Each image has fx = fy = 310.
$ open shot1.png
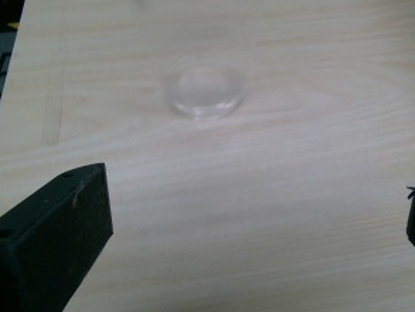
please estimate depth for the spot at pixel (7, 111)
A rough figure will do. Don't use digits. seven inches
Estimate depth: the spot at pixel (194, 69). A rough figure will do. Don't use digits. eight inches
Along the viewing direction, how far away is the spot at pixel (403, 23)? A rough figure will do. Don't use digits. eight inches
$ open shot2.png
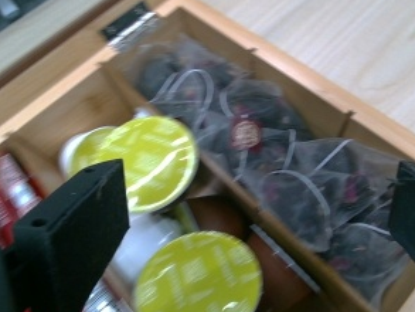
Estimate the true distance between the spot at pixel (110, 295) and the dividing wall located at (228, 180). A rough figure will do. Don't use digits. three inches
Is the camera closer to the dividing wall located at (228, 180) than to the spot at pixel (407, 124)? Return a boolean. true
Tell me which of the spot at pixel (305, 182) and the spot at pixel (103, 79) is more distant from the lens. the spot at pixel (103, 79)
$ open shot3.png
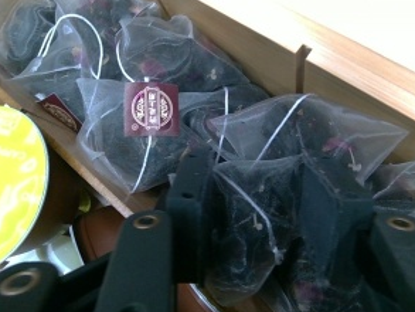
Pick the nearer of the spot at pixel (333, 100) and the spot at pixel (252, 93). the spot at pixel (333, 100)
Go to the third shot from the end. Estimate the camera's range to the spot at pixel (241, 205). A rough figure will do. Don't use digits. six inches
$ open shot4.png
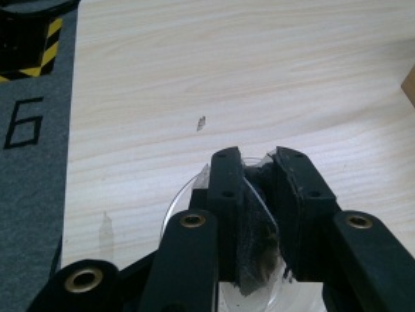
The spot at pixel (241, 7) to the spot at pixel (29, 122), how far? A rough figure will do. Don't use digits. forty inches
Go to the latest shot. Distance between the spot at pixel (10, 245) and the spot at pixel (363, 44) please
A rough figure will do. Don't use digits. thirty-nine inches
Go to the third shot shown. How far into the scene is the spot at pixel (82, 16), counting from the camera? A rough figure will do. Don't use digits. five inches
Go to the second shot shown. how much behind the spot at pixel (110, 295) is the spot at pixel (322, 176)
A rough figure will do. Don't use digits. one inch
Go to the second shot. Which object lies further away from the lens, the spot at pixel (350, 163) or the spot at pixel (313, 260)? the spot at pixel (350, 163)
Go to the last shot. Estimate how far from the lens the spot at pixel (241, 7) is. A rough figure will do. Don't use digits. thirteen inches
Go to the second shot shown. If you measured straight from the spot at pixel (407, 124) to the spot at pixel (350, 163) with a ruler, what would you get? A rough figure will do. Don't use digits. four inches
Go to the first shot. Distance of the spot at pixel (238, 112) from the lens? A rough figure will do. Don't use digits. seven inches
